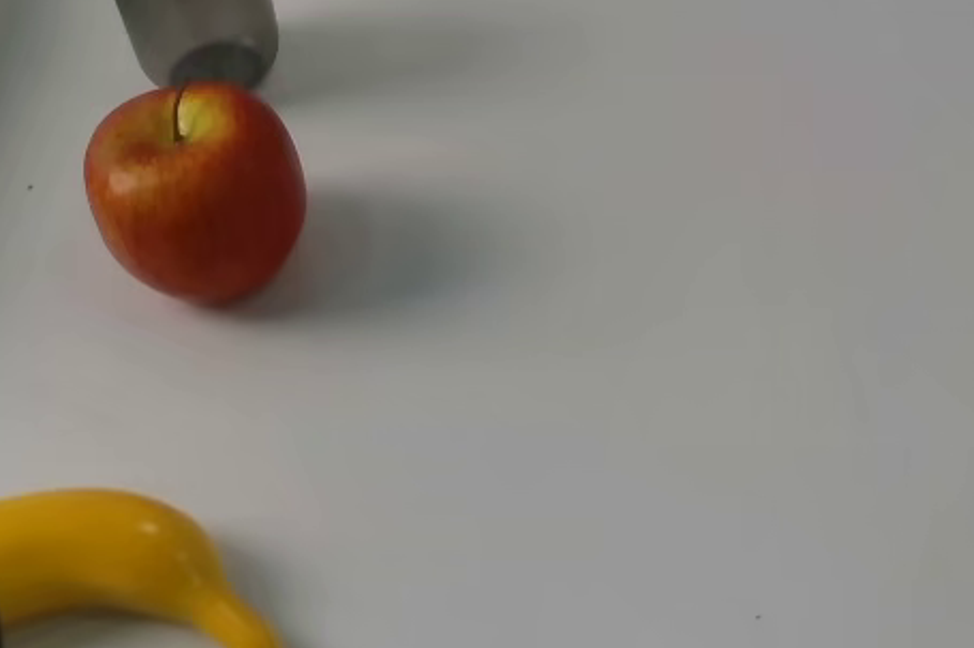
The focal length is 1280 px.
Along the gripper's pointing direction, would the red apple at (193, 191) lie beyond a 200 mm advance? Format: JSON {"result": true}
Determine whether the yellow banana at (39, 563) is within 700 mm of the end-effector fingertips. Format: JSON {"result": true}
Which way is the red apple at (193, 191), left or right of the gripper jaws? Format: JSON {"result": "left"}
